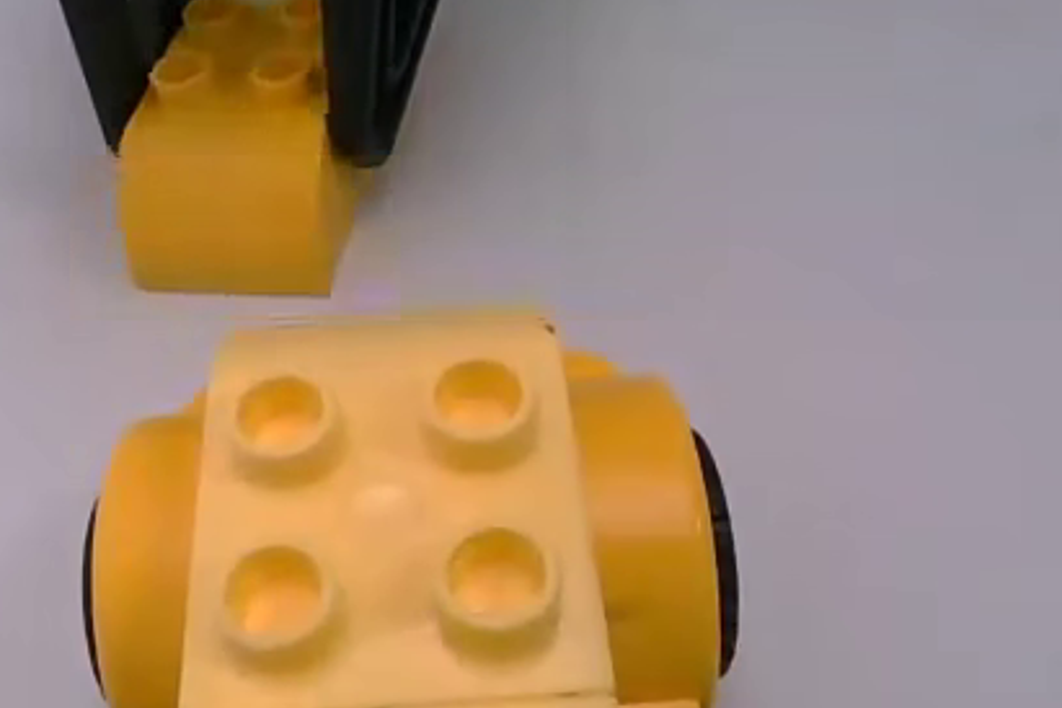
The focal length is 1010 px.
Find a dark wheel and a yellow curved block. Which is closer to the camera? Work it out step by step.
Dark wheel: pixel (706, 463), depth ≈ 9.6 cm
Yellow curved block: pixel (236, 197), depth ≈ 15.0 cm
Depths: 9.6 < 15.0
Closer: dark wheel
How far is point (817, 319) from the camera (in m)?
0.14
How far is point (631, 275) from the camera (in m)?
0.15
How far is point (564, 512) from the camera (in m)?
0.08
